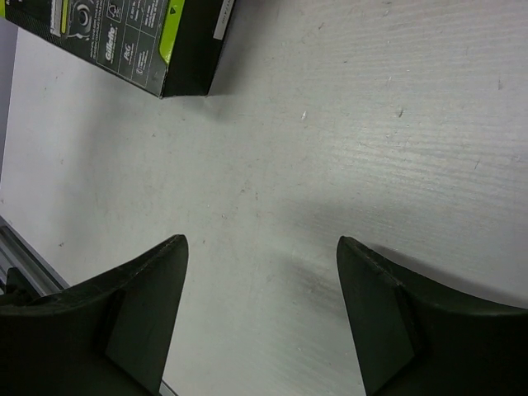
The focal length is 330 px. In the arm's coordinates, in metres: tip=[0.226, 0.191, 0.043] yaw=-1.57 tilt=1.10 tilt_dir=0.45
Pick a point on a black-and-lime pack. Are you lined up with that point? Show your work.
Black-and-lime pack: at (162, 44)
Spot straight below the gripper: (305, 234)
Offset right in the image ≈ -0.065 m
Offset up in the image ≈ 0.111 m
Image right, in the arm's axes = (cos(yaw), sin(yaw)) = (cos(-1.57), sin(-1.57)) = (0.001, -1.000)
Image up, in the arm's axes = (-sin(yaw), cos(yaw)) = (1.000, 0.001)
Move = offset right * image right + offset up * image up = -0.065 * (0.001, -1.000) + 0.111 * (1.000, 0.001) = (0.111, 0.065) m
Target = tip + move = (0.226, 0.191) + (0.111, 0.065) = (0.337, 0.256) m
Length of the move = sqrt(0.111^2 + 0.065^2) = 0.129 m
Lined up (within 0.02 m)? 0.129 >= 0.02, so no
